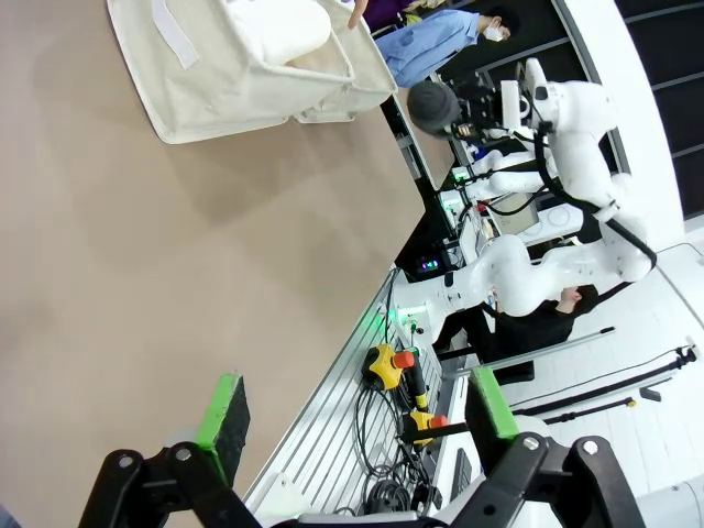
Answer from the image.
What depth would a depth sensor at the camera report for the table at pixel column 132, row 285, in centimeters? 29 centimeters
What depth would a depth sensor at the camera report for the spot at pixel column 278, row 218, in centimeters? 51 centimeters
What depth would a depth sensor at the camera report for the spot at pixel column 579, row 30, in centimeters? 308 centimeters
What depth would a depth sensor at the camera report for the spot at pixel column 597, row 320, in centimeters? 315 centimeters
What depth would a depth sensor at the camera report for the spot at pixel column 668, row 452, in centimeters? 176 centimeters
